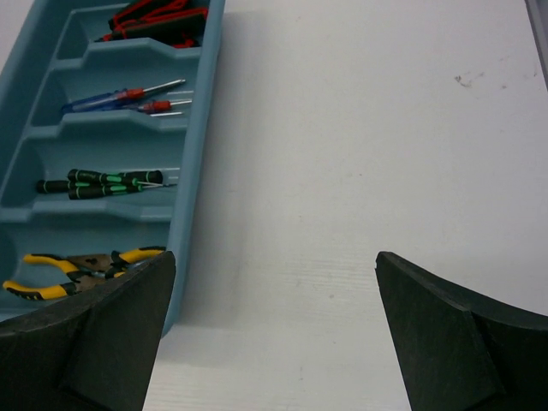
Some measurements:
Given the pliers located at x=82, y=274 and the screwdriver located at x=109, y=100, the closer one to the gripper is the pliers.
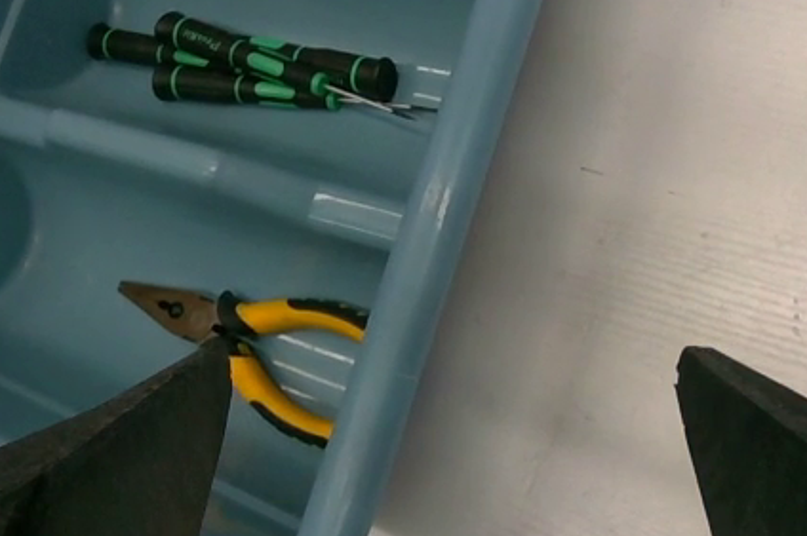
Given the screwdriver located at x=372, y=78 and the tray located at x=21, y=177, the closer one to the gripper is the screwdriver.
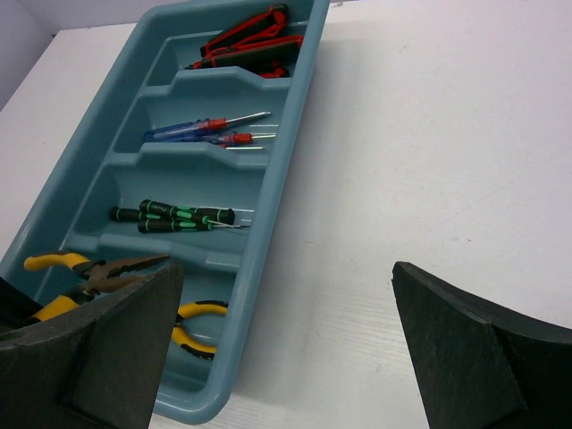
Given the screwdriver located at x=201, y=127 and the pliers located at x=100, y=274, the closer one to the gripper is the pliers.
